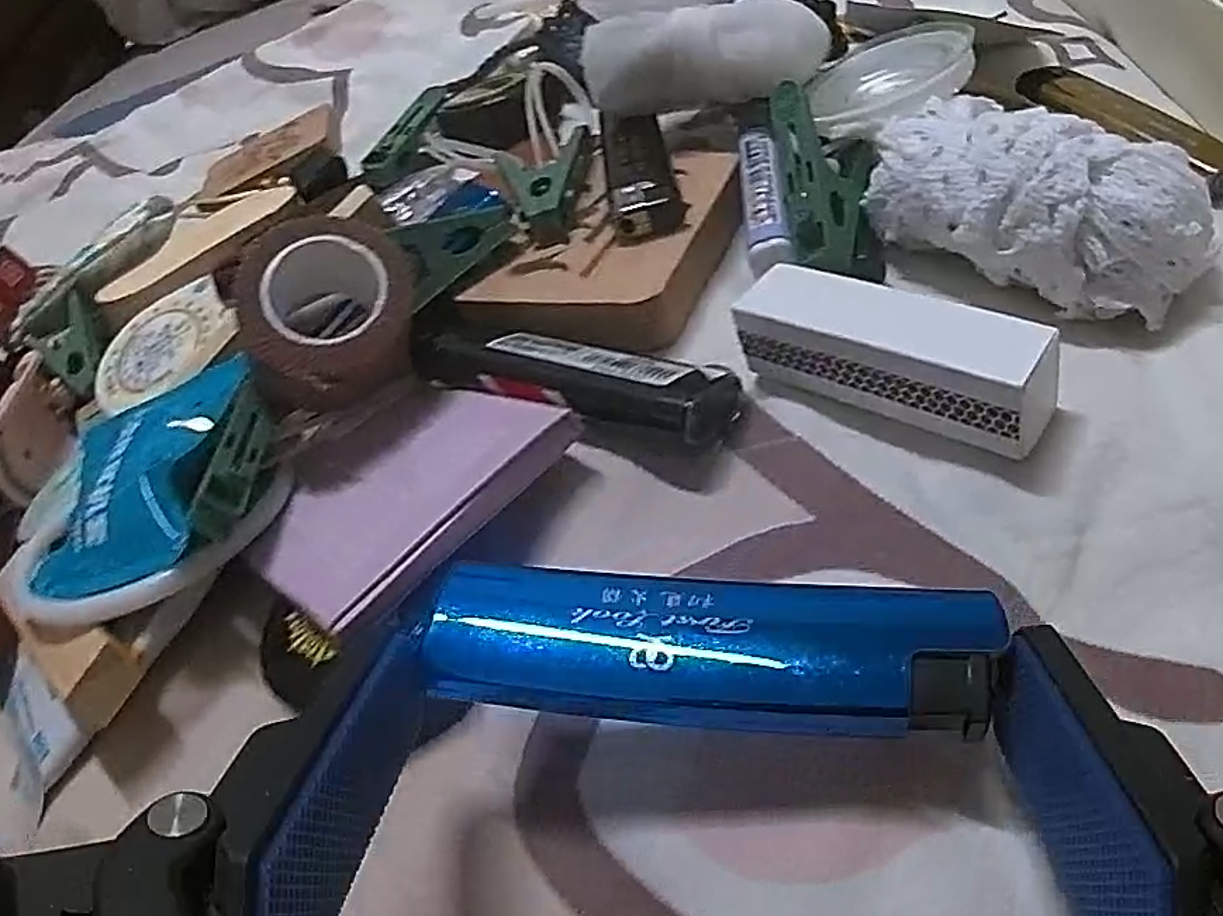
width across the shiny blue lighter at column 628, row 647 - 1.9 centimeters
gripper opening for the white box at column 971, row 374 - 2.4 centimeters
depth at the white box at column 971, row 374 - 14.9 centimeters
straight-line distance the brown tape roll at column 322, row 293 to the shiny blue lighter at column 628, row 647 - 12.0 centimeters
